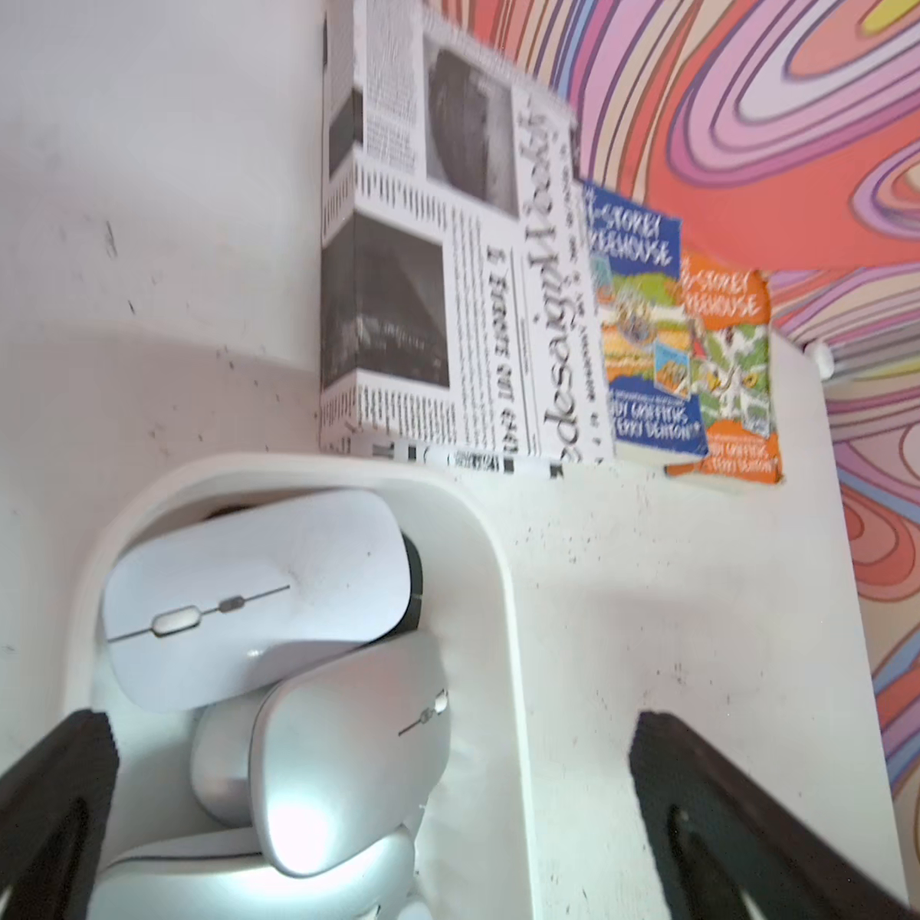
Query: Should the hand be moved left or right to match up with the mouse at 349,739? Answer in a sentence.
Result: With the gripper as reference, the mouse at 349,739 sits to the left.
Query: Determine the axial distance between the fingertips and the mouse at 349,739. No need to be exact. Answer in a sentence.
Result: Along the gripper's pointing direction, the mouse at 349,739 lies ahead of the fingertips by 0.06 m.
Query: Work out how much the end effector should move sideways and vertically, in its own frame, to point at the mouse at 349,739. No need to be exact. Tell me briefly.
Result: The gripper should go 0.01 m left and 0.08 m down.
